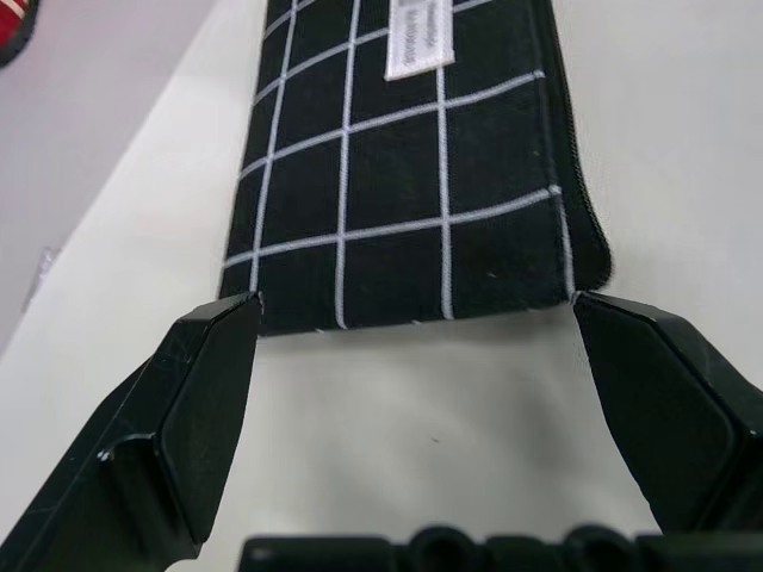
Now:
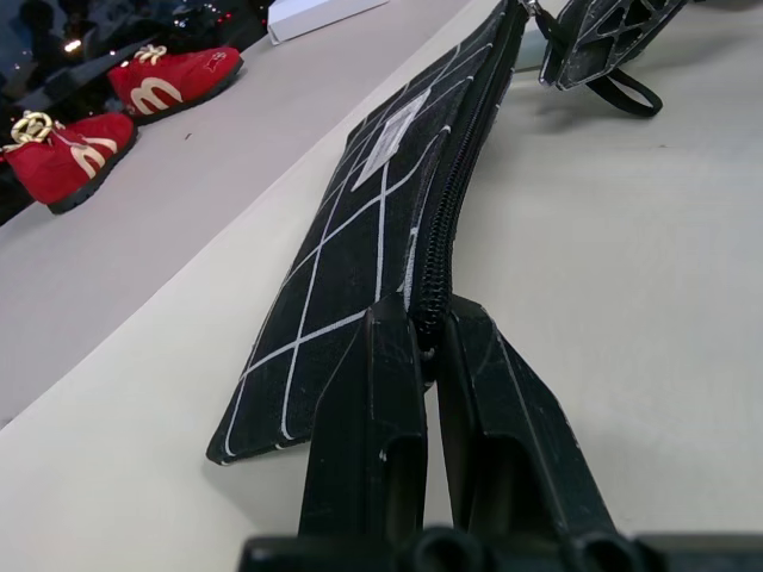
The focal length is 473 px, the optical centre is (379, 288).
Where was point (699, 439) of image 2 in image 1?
[745, 64]
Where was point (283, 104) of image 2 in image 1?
out of view
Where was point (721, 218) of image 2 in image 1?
out of view
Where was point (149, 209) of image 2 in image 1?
[108, 36]
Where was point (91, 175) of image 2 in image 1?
[20, 15]
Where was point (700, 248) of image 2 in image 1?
out of view
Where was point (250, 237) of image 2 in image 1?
[241, 28]
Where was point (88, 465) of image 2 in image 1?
[168, 261]
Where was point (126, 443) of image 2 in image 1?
[197, 234]
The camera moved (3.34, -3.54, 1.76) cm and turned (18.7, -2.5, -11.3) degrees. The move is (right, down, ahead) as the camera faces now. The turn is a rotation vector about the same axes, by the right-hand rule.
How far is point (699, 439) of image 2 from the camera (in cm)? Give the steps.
Match in image 1: (745, 64)
Lens distortion: too large to triangulate
Depth ≈ 11.6 cm
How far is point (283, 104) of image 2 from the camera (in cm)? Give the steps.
Match in image 1: out of view, so can't triangulate
Depth ≈ 44.8 cm
